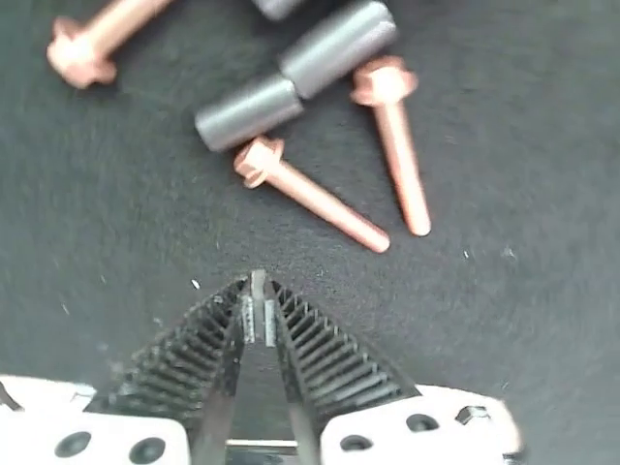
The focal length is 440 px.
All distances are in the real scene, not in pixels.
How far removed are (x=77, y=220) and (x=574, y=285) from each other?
21.6 centimetres

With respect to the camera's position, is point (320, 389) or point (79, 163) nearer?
point (320, 389)

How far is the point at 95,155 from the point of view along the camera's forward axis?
17.2cm

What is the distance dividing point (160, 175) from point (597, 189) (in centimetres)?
17.1

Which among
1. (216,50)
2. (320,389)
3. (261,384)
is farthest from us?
(261,384)

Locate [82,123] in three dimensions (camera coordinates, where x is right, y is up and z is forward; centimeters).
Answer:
(-8.2, 3.8, 16.6)

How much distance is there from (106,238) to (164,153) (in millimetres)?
49

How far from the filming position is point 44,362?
22.7 centimetres

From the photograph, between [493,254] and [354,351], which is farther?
[493,254]

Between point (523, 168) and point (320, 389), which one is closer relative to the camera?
point (320, 389)

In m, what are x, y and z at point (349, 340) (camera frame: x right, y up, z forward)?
(0.011, -0.026, 0.102)

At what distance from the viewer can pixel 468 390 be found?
0.229 meters

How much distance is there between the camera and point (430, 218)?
181 mm

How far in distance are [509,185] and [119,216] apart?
0.157 meters

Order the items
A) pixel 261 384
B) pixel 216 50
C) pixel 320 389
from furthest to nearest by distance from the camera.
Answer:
1. pixel 261 384
2. pixel 216 50
3. pixel 320 389

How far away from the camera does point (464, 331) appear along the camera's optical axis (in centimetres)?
21.0

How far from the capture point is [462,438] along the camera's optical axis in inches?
2.87

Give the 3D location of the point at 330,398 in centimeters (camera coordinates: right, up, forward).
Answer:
(0.6, -3.4, 8.7)

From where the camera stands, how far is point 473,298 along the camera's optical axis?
0.656ft

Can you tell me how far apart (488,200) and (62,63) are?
0.160 meters

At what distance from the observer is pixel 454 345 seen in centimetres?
21.4

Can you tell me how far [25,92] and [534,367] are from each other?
253 millimetres

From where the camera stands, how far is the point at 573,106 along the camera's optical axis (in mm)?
157
